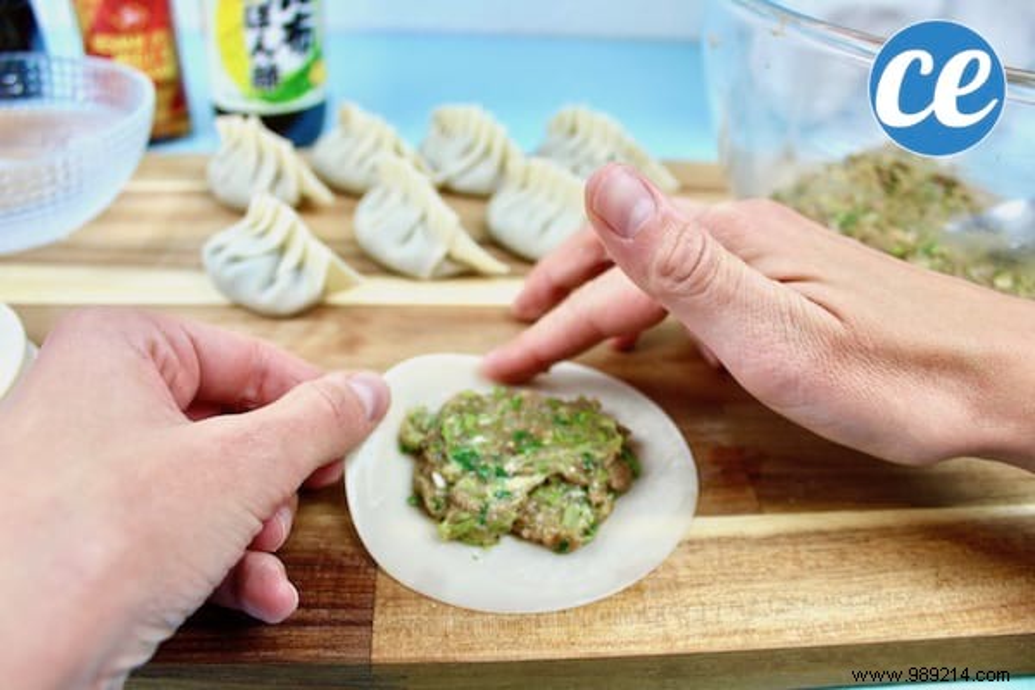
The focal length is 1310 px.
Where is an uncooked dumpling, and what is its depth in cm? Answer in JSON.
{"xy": [518, 558], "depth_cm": 35.1}
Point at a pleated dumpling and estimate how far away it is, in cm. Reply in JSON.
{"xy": [275, 261], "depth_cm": 44.5}
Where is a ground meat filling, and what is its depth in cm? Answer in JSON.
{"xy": [518, 466], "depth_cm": 36.2}
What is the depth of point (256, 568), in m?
0.325
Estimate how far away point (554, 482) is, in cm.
36.3
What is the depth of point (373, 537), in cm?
35.1
